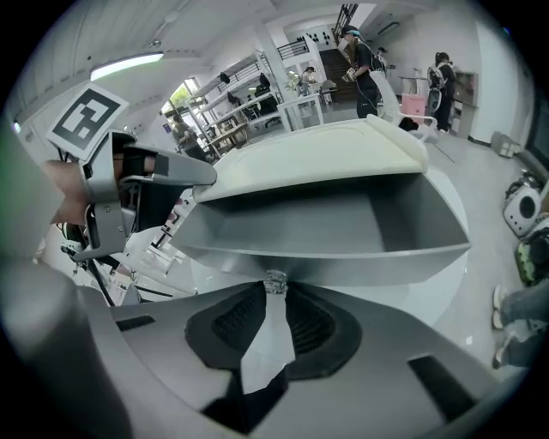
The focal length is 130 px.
What's the range from the camera to pixel [266, 146]? No need to be exact. Answer in a sentence. I'd say 0.18 m.
In the actual world, pixel [266, 146] is how far from pixel [272, 127]? No need to be exact. Answer in a sentence. I'd say 3.67 m.
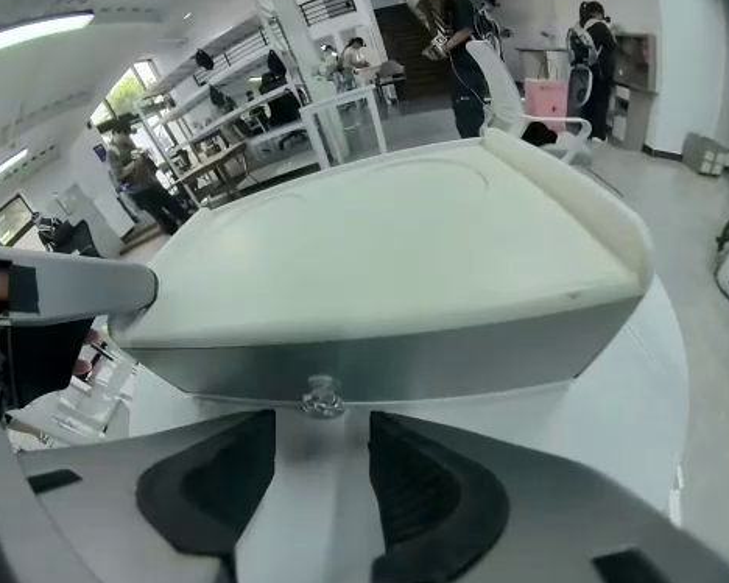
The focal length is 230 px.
What's the range from the camera to pixel [503, 243]? No need to be exact. Answer in a sentence. I'd say 0.08 m.
In the actual world, pixel [496, 225] is how far from pixel [396, 272]? No need to be exact. Answer in a sentence. I'd say 0.04 m.
